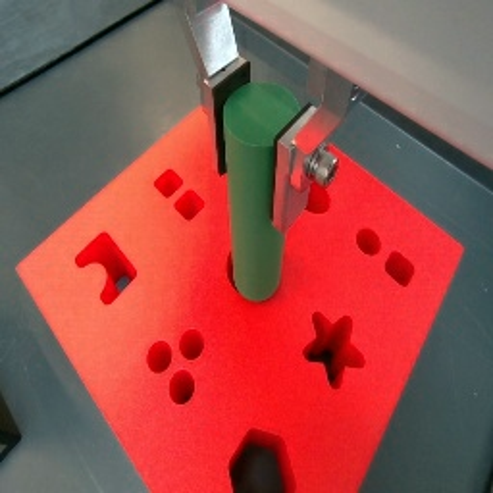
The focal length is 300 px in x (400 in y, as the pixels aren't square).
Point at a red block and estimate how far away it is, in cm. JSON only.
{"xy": [187, 374], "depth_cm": 18.0}
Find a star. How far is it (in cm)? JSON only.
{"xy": [332, 347], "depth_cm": 21.9}
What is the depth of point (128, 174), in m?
0.242
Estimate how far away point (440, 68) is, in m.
0.060
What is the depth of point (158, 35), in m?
0.410
